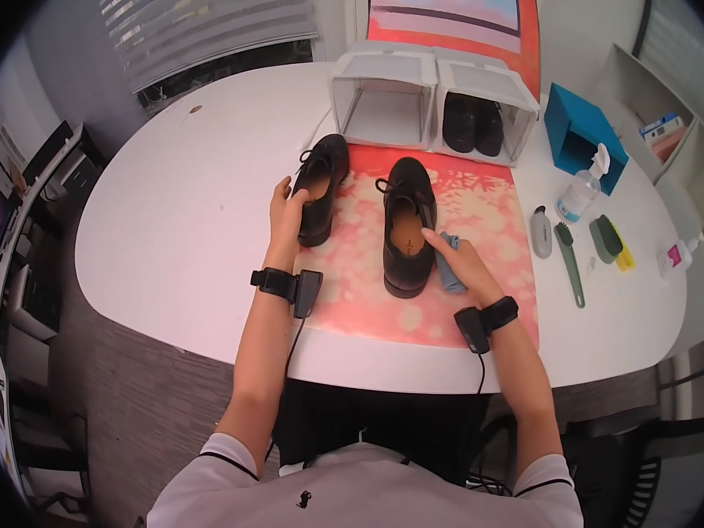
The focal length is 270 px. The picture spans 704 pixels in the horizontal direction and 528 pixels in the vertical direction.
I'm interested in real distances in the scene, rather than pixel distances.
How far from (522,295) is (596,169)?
1.023 feet

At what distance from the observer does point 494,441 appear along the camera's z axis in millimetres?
447

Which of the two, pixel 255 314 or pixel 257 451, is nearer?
pixel 257 451

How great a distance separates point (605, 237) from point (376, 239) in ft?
1.75

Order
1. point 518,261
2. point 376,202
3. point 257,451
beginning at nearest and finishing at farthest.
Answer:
point 257,451
point 518,261
point 376,202

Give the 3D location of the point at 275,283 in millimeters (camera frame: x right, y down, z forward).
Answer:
(-105, 27, 362)

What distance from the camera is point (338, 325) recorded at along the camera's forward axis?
0.41 metres

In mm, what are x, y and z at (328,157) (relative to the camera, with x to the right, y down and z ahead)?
(-41, -184, 441)

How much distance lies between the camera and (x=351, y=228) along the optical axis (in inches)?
19.33

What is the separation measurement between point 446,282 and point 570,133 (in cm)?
55.1

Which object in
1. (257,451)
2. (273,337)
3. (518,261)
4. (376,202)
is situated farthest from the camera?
(376,202)

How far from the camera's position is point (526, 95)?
1.343 feet

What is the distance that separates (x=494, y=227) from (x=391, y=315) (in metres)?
0.27

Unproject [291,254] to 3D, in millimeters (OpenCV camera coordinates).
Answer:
(-88, -14, 385)

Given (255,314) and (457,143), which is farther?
(457,143)

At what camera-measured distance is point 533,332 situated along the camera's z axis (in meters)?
0.37

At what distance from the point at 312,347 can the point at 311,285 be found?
0.10 metres

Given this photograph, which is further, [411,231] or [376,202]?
[376,202]

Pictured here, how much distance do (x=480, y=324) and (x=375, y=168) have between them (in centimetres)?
38.7

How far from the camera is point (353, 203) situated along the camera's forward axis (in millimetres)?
519

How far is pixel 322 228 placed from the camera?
455 millimetres

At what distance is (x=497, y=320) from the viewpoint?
330 millimetres

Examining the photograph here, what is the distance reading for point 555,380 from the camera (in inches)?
13.65
